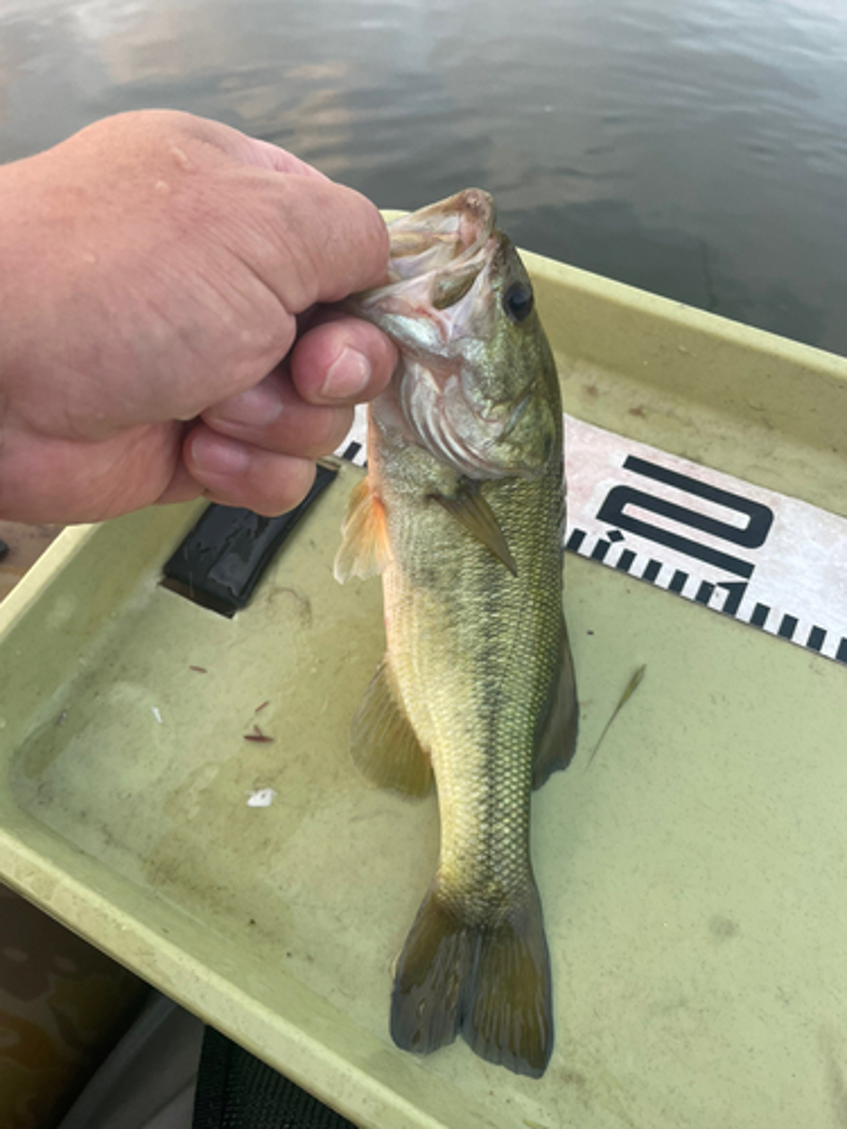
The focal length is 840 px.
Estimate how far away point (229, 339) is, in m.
0.152
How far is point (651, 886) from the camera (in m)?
0.231
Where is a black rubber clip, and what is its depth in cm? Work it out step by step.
Position in the image: (233, 552)
Edges: (179, 592), (337, 473)
Size in the image = √((337 - 179)² + (592 - 473)²) = 198 px
Real size ≈ 6.5 cm
Depth = focal length · real size / size in the image = 840 · 6.5 / 198 = 27.6 cm
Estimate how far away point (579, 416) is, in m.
0.317
